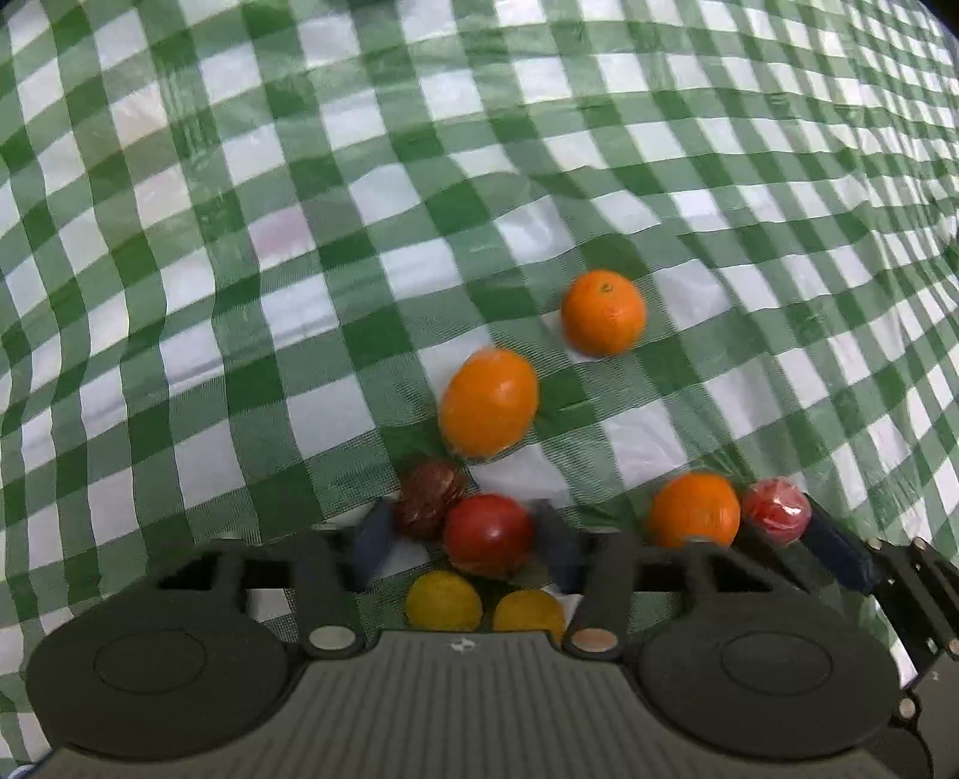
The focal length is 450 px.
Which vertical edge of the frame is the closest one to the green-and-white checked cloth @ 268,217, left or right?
Left
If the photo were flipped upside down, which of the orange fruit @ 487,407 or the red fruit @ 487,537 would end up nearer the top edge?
The red fruit
